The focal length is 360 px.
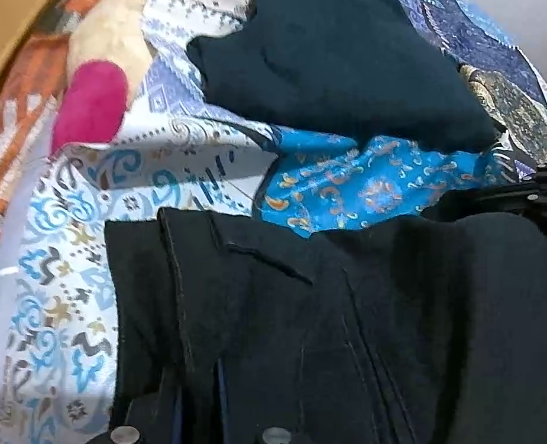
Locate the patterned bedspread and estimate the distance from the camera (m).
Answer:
[59, 279], 0.121 m

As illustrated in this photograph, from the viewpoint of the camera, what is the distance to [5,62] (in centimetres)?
23.3

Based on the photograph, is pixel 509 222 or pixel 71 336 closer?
pixel 71 336

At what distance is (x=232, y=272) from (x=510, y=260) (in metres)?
0.129

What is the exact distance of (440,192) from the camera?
248 millimetres

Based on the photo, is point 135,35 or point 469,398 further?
point 135,35

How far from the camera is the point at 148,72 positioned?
197 millimetres

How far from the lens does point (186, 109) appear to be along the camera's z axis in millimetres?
214

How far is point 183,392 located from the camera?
9.2 cm

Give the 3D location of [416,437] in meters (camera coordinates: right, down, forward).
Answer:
(0.056, 0.074, 0.108)

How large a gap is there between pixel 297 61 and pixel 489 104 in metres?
0.194

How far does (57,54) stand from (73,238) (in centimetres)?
29.3

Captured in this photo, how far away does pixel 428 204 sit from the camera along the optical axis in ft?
0.786

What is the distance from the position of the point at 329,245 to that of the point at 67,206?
12.3 centimetres

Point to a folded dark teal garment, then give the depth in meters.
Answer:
(331,54), 0.289 meters

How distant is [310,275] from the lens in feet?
0.491

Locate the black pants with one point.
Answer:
(408,344)

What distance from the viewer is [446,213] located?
21.7 centimetres

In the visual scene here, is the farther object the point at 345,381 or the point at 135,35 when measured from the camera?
the point at 135,35

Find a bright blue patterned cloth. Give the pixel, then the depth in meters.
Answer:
(366, 190), 0.253 meters

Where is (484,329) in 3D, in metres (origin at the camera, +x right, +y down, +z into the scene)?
(0.089, 0.039, 0.128)
